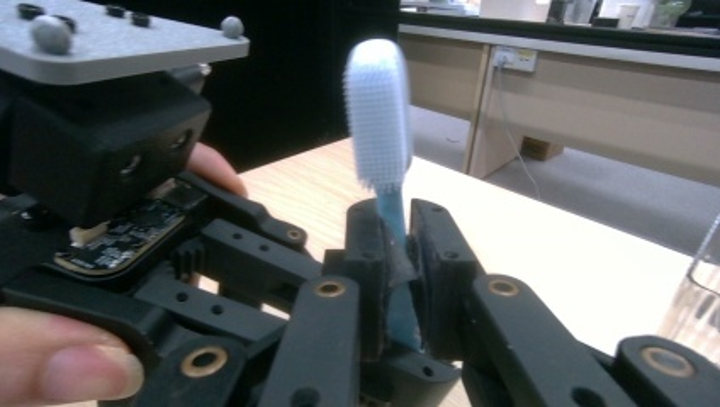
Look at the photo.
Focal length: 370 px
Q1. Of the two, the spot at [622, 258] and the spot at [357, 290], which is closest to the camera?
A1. It's the spot at [357, 290].

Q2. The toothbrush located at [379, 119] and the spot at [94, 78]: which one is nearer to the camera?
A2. The spot at [94, 78] is closest.

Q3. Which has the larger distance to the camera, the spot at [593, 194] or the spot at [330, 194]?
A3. The spot at [593, 194] is more distant.

